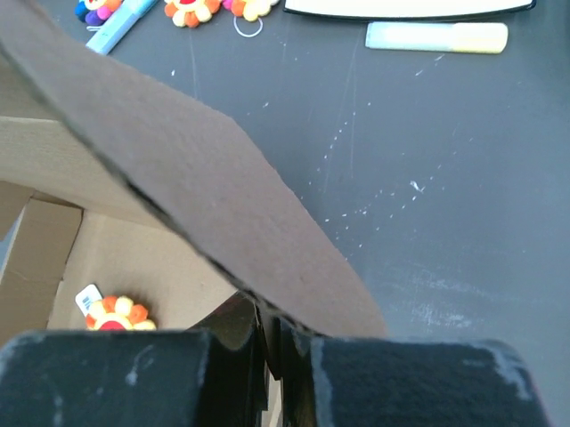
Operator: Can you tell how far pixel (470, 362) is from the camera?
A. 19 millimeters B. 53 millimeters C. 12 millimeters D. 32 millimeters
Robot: D
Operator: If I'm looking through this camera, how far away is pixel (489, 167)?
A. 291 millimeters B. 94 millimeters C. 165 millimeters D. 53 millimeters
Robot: A
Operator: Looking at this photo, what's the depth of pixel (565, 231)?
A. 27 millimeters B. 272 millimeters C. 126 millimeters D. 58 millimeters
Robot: B
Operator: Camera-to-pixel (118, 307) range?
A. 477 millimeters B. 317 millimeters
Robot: B
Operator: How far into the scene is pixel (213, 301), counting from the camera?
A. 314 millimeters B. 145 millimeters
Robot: A
